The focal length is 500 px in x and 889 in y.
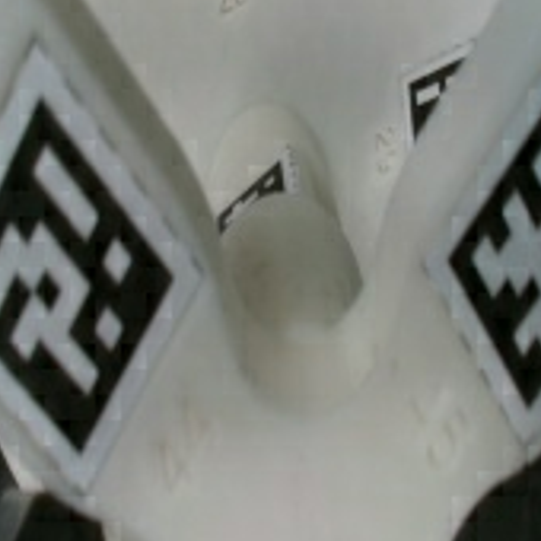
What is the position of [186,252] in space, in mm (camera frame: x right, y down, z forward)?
(-10, -1, 57)

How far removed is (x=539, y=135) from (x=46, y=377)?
0.212 ft

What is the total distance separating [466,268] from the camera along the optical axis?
6.6 cm

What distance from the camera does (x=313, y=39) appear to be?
0.17 m

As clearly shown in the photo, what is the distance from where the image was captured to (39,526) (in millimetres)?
71

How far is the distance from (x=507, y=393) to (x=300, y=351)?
3.0 cm

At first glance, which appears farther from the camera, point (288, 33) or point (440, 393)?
point (288, 33)

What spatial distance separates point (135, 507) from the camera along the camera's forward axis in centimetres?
6.3

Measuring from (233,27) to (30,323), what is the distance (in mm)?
117

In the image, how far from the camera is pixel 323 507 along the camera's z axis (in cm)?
7.4

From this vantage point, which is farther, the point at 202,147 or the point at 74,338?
the point at 202,147

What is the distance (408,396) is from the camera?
7.0 centimetres

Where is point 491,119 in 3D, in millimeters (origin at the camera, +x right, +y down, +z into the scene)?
(29, -11, 66)

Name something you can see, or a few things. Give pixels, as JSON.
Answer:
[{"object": "cross", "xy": [284, 278]}]

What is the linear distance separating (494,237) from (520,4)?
18 millimetres

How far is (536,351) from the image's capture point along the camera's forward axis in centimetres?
7.2

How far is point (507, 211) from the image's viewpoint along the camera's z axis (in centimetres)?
6.8
